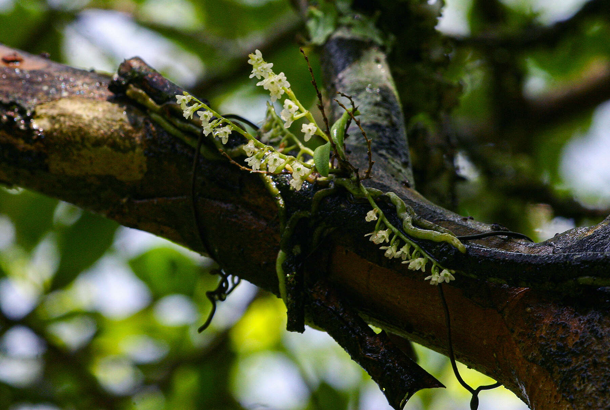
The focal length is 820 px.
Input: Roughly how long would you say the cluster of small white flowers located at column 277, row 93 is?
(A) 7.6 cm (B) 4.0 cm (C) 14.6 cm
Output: (B)
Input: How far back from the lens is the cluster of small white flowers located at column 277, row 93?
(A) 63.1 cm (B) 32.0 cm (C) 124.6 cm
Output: (B)
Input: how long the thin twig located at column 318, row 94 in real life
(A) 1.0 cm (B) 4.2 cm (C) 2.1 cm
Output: (B)
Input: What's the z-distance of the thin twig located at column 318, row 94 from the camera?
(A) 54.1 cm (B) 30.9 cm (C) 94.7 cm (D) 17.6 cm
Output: (B)
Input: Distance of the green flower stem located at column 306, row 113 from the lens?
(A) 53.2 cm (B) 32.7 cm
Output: (B)
